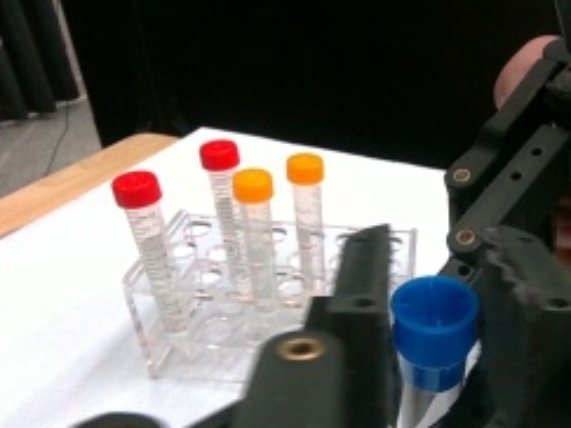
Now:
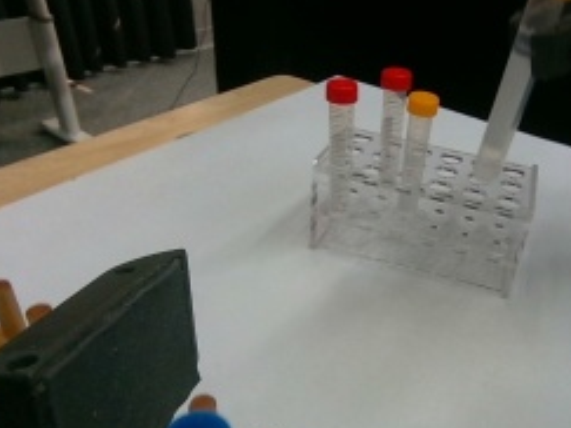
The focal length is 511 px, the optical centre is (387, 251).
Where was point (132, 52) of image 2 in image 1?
[4, 112]
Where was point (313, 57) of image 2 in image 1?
[203, 96]
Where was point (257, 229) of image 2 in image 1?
[82, 362]
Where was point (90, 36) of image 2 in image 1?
out of view
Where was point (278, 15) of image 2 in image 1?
[154, 56]
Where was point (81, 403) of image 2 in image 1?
on the gripper
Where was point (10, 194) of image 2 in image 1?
out of view
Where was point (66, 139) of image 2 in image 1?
out of view
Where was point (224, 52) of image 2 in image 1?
[99, 104]
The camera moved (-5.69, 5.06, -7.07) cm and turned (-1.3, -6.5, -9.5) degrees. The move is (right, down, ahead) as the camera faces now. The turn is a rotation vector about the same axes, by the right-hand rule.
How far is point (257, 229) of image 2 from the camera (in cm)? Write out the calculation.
Same point in image 1: (82, 362)
Lens distortion: small
Corrected for the turn = (82, 362) rotated by (1.3, 6.5, 9.5) degrees = (145, 300)
Parallax in x = 145 - 257 = -112 px
Pixels from centre = 145 - 387 = -242 px
Depth = (focal length * move right - pixels from centre * move ahead) / parallax = (511 * (-5.69) - (-242) * (-7.07)) / (-112) = (-2907.59 - 1710.94) / (-112) = -4618.53 / (-112) = 41.2 cm
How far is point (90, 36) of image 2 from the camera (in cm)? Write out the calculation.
Same point in image 1: out of view, so can't triangulate
Depth by eye: about 209.9 cm
